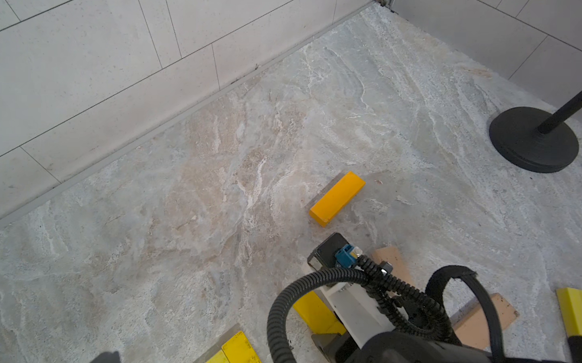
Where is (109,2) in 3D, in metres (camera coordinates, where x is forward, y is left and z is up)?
(0.322, 0.225, 0.207)

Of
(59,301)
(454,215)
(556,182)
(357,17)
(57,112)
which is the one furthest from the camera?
(357,17)

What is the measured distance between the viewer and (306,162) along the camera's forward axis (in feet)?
1.452

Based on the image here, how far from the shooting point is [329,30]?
24.26 inches

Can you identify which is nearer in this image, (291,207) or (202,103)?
(291,207)

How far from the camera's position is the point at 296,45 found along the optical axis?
60.3 cm

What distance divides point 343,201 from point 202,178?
0.214 meters

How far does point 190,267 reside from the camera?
0.338 metres

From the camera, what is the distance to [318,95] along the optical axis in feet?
1.704

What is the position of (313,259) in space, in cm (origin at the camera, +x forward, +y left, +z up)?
(24.5, -1.9, -6.7)

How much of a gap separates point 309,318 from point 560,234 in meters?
0.364

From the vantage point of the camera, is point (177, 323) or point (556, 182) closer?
point (177, 323)

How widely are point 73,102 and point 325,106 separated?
1.303 ft

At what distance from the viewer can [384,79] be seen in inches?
21.79

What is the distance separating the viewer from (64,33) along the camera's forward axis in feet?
0.993

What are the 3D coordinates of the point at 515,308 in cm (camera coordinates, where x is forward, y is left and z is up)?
(36.5, -27.0, -14.7)

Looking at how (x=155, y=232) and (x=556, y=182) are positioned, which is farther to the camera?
(x=556, y=182)

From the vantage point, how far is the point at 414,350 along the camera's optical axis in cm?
13.5

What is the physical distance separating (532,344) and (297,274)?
27.7 centimetres

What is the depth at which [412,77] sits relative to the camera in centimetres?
56.2

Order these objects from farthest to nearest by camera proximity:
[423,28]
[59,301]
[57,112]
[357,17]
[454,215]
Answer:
[423,28], [357,17], [454,215], [57,112], [59,301]

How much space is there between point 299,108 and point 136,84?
27.1cm

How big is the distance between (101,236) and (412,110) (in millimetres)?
539
